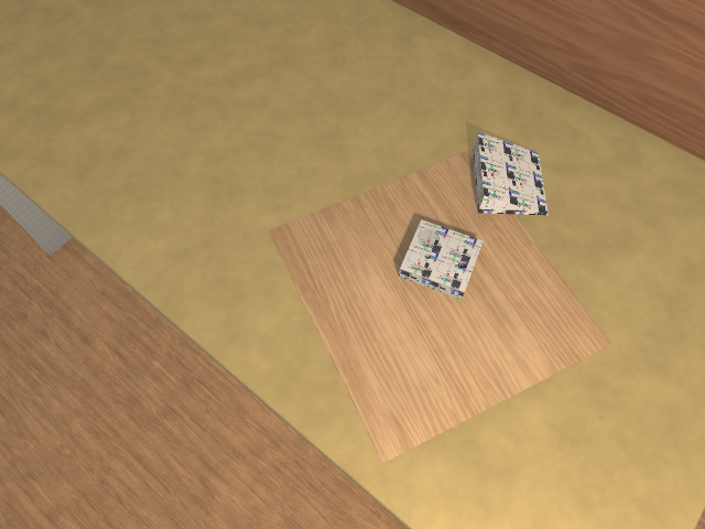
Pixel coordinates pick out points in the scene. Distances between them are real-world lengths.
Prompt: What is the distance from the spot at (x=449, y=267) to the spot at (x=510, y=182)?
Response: Approximately 0.216 metres

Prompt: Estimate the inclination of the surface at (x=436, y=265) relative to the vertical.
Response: Approximately 90°

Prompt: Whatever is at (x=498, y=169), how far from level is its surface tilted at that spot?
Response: Approximately 23°

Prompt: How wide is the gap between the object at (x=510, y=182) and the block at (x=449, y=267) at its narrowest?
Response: Approximately 0.074 metres

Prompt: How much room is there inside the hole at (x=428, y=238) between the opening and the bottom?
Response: Approximately 0.004 metres

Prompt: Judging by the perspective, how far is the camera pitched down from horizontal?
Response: Approximately 61°

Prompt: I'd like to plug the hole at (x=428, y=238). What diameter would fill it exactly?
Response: Approximately 0.037 metres

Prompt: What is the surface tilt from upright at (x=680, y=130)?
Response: Approximately 0°

